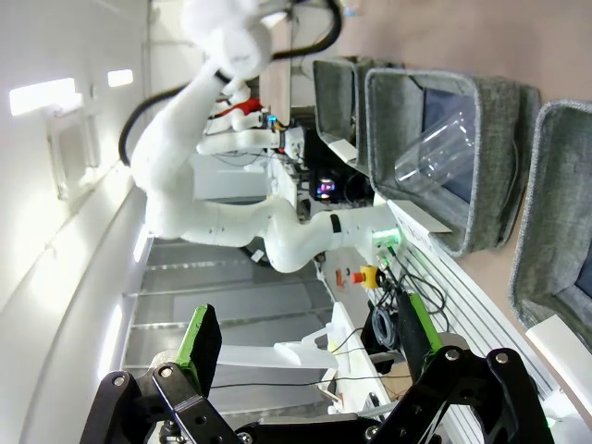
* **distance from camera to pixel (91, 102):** 2.96 m
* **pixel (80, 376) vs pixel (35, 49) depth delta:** 0.49 m
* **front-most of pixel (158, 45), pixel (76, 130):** Pixel (76, 130)
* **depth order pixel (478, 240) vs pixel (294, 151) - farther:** Pixel (294, 151)
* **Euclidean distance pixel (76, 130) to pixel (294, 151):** 2.24 m
